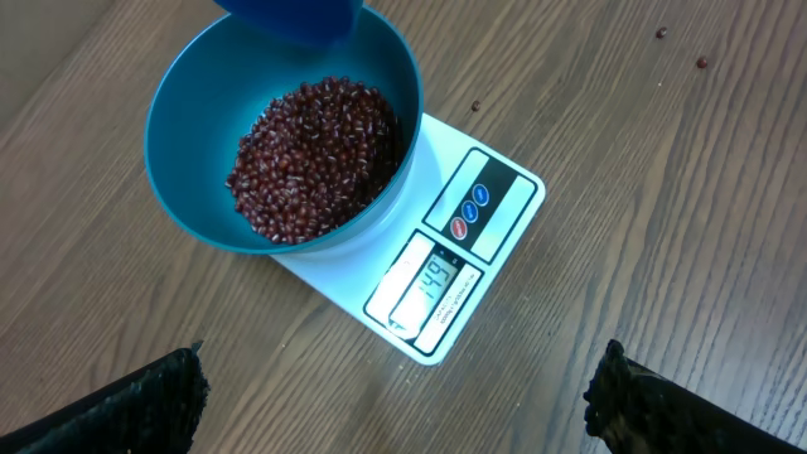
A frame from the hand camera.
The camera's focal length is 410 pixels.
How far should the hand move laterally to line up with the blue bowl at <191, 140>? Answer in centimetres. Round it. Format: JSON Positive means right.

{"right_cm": -14}

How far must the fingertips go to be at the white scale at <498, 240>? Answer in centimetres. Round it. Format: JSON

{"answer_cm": 20}

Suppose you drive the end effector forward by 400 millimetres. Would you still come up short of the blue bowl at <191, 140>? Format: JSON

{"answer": false}

